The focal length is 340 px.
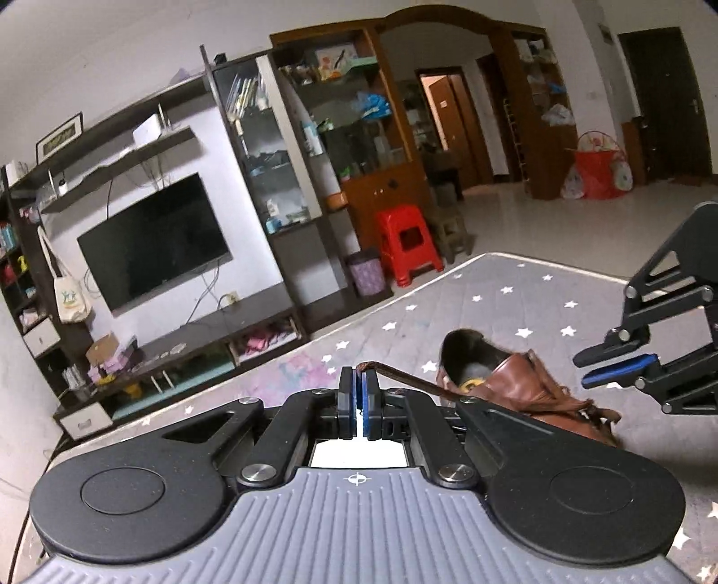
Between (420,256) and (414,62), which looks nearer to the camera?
(420,256)

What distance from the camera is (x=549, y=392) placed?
234 millimetres

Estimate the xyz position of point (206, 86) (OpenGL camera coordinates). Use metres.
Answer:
(-0.962, 1.332, -1.660)

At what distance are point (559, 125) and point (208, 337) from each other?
3991 mm

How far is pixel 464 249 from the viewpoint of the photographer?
2513mm

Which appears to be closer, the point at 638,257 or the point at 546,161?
the point at 638,257

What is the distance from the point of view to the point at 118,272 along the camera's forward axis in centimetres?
189.7

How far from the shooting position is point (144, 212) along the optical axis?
1872mm

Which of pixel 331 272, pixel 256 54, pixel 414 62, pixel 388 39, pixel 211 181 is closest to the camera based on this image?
pixel 256 54

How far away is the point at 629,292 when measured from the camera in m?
0.147

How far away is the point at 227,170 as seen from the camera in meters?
2.032

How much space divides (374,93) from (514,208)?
186.9cm

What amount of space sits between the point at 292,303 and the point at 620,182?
133.84 inches

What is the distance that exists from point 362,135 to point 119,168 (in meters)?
1.823

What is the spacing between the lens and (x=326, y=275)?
2430 mm

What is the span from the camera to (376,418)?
10.1 centimetres

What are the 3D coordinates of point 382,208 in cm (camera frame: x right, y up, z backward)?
(18.7, 64.7, -242.3)

